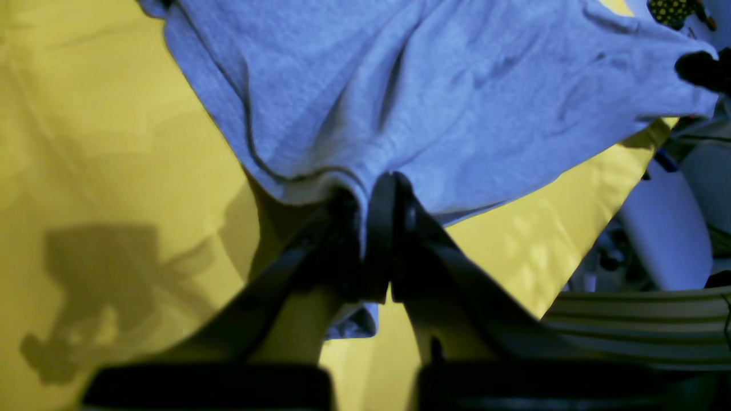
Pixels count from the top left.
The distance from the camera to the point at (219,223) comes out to 170 millimeters.
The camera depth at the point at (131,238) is 151 millimeters.
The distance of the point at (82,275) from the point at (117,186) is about 44 millimeters.
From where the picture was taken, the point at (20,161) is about 133 millimeters away.
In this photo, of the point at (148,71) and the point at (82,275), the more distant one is the point at (148,71).
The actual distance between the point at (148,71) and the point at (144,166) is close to 55 millimeters.
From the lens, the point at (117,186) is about 151 millimeters away.
